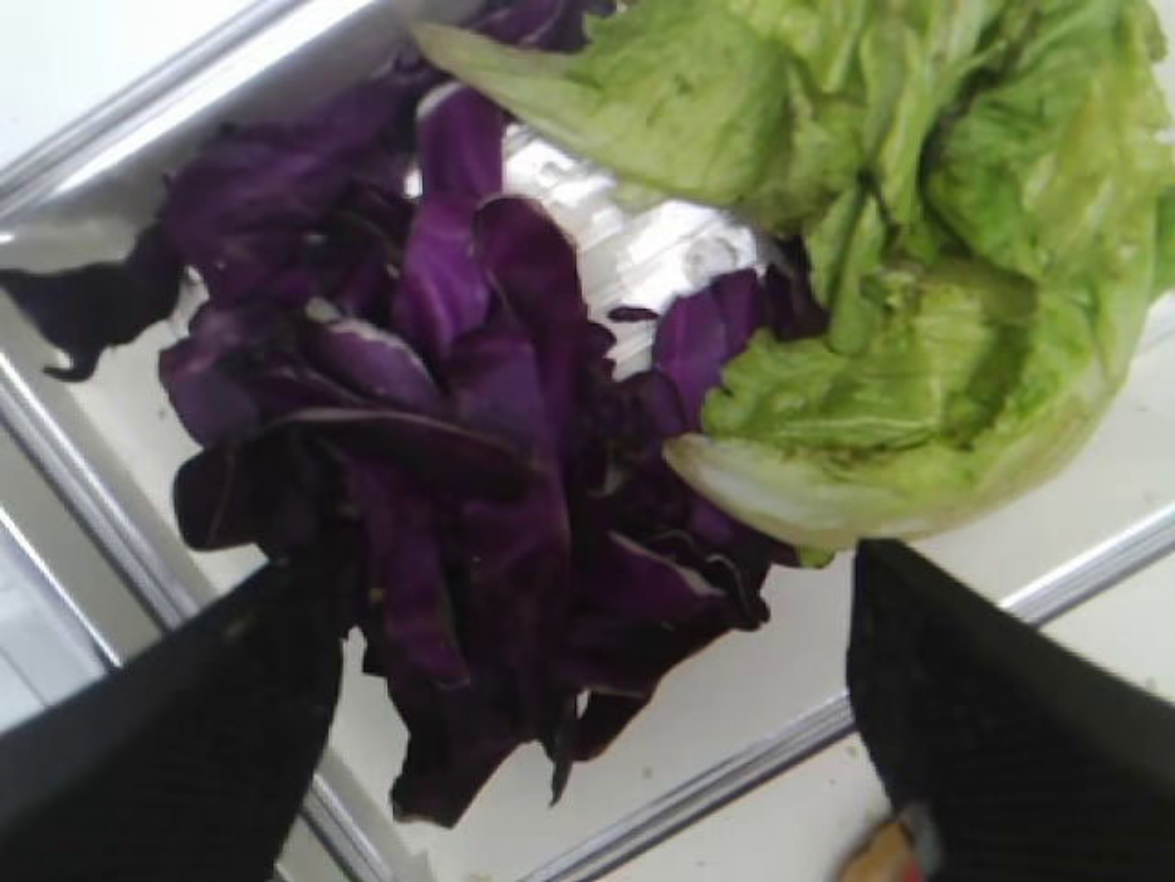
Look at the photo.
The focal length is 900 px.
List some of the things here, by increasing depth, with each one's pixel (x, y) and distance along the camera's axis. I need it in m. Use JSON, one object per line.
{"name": "purple cabbage", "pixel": [395, 368], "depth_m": 0.144}
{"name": "green lettuce", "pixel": [979, 193], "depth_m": 0.147}
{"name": "metal tray", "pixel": [749, 710], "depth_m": 0.192}

